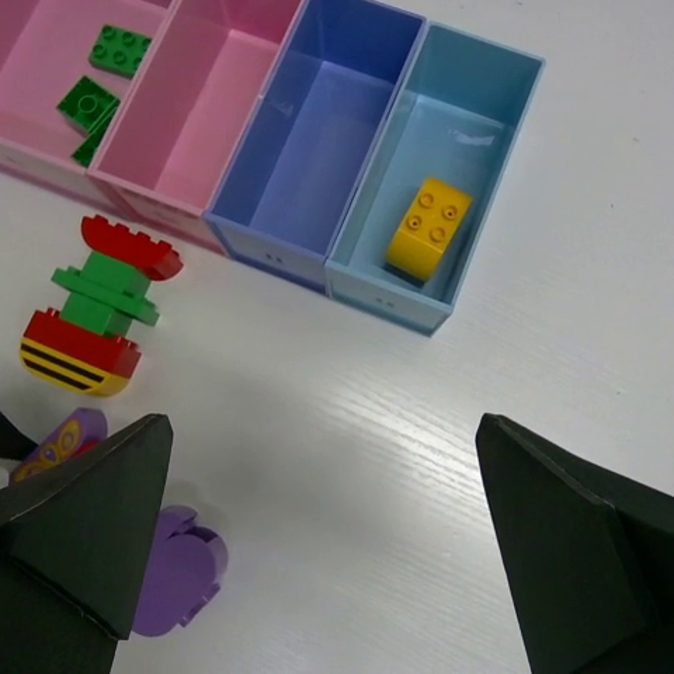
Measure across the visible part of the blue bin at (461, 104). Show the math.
Actual size ≈ 17.5 cm
Edges: (379, 315), (481, 40)
Size in the image = √((481 − 379)² + (315 − 40)²) = 293 px
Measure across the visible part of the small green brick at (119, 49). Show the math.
Actual size ≈ 3.1 cm
Edges: (112, 71), (126, 31)
Size in the image = √((126 − 112)² + (71 − 31)²) = 42 px
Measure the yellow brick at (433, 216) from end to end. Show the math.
Actual size ≈ 5.9 cm
Edges: (404, 272), (450, 186)
Size in the image = √((450 − 404)² + (272 − 186)²) = 98 px
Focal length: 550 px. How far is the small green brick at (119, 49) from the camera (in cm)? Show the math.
Depth = focal length × actual size ÷ size in the image = 550 × 3.1 ÷ 42 = 40.6 cm
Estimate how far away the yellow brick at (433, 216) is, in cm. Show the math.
Depth = focal length × actual size ÷ size in the image = 550 × 5.9 ÷ 98 = 33.1 cm
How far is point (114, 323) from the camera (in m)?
0.350
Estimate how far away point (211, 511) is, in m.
0.353
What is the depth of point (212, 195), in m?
0.314
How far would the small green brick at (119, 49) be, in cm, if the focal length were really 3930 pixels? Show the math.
Depth = focal length × actual size ÷ size in the image = 3930 × 3.1 ÷ 42 = 290.1 cm
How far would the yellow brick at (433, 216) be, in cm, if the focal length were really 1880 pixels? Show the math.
Depth = focal length × actual size ÷ size in the image = 1880 × 5.9 ÷ 98 = 113.2 cm
